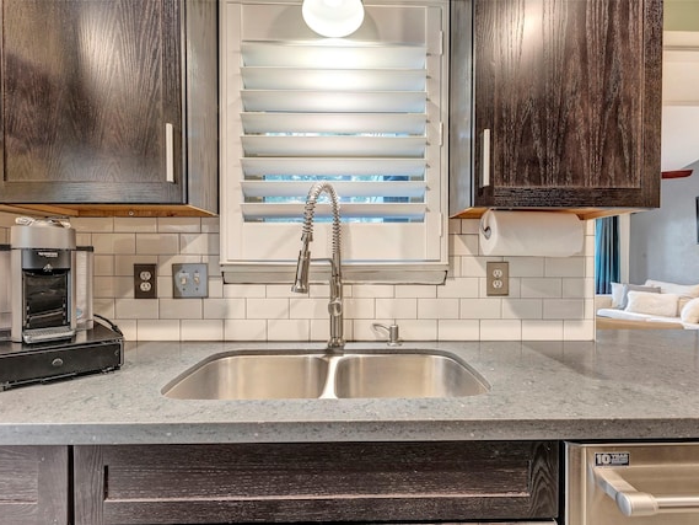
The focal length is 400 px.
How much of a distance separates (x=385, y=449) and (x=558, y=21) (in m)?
1.07

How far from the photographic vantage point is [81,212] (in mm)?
1256

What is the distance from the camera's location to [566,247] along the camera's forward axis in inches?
45.7

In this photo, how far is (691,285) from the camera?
5122 mm

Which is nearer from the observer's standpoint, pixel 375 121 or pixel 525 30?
pixel 525 30

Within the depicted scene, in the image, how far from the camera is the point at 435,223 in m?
1.26

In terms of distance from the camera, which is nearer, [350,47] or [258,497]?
[258,497]

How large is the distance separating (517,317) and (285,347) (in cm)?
76

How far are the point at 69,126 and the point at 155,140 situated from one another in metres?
0.20

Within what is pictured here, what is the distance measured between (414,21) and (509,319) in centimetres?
99

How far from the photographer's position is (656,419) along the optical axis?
68 cm

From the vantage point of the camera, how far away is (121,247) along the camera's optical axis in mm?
1279

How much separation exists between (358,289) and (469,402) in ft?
1.98

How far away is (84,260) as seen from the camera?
3.63 ft

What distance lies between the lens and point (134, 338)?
4.20 feet

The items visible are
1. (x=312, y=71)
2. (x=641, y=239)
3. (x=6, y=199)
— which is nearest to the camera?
(x=6, y=199)

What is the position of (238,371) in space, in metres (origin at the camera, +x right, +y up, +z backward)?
(-0.33, -0.33, -1.19)

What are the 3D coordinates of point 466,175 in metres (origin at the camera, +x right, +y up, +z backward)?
(0.32, 0.24, -1.07)

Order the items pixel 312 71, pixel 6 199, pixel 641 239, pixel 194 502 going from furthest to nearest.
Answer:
pixel 641 239 → pixel 312 71 → pixel 6 199 → pixel 194 502

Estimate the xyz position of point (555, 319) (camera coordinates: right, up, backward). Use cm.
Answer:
(69, -19, -131)

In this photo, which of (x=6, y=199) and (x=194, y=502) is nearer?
(x=194, y=502)

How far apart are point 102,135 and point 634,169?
51.2 inches

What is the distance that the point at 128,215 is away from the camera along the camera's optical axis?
1.27 meters
